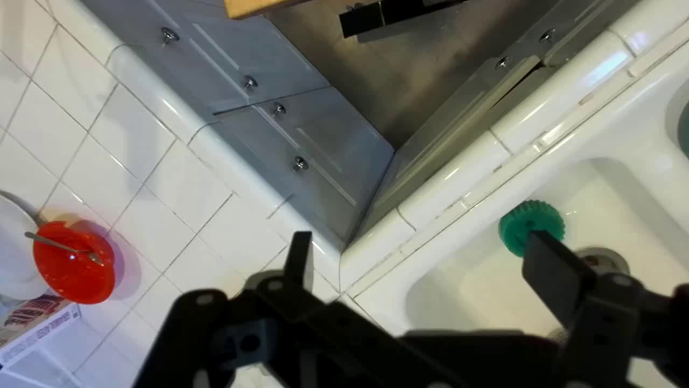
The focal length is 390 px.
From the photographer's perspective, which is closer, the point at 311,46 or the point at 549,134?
the point at 549,134

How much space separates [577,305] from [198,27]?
33.33 inches

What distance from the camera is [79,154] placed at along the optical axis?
60.9 centimetres

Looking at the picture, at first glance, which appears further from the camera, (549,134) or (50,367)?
(50,367)

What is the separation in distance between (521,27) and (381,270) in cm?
98.1

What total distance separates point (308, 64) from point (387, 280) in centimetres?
93.5

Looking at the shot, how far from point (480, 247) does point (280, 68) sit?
0.66 meters

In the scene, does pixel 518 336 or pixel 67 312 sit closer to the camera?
pixel 518 336

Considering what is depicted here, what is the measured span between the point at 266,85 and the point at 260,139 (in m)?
0.25

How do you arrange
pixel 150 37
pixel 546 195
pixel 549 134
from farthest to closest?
pixel 546 195 → pixel 150 37 → pixel 549 134

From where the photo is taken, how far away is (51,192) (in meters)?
0.65

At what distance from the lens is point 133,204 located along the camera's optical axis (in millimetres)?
623

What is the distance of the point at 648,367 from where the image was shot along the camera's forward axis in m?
0.73

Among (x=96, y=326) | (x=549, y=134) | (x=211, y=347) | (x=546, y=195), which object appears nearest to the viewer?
(x=211, y=347)

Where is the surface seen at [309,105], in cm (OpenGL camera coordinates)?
(-9.5, 22.6, -98.6)

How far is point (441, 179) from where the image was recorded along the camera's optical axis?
1.663 ft

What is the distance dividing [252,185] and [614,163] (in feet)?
1.55

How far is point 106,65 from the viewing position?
54.7 centimetres

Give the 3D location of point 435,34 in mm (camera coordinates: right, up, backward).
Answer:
(277, 511, -1248)

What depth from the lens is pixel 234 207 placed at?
0.58 metres

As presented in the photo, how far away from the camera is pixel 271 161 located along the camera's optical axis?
0.62 meters

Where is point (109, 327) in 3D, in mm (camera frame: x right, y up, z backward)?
(-443, -244, -736)

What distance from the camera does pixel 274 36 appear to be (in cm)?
121.0
